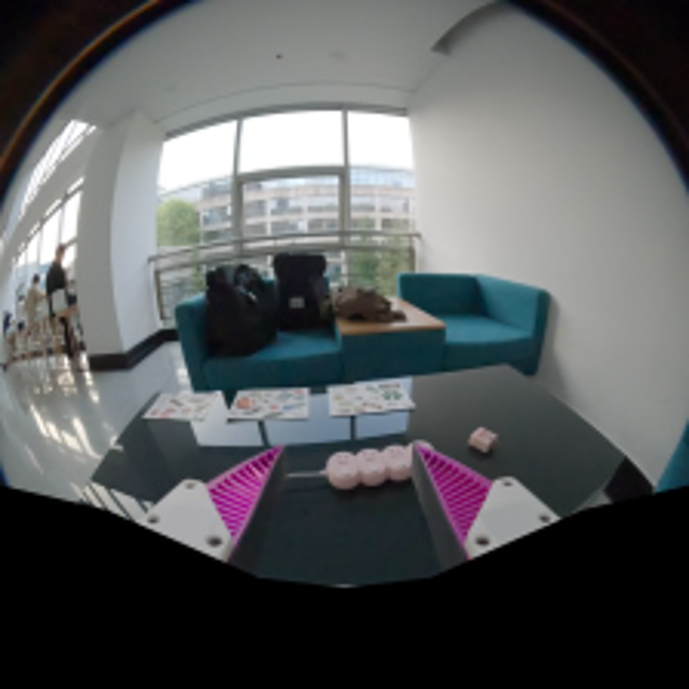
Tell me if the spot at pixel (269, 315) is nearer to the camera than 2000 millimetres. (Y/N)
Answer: Y
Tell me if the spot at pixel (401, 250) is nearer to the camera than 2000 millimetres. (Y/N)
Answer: N
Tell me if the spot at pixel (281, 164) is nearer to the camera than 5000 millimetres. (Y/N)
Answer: Y
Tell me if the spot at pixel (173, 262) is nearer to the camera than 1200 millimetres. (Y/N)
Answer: N
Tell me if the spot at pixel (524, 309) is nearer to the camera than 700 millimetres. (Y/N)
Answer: N
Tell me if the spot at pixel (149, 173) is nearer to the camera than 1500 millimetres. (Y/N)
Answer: N
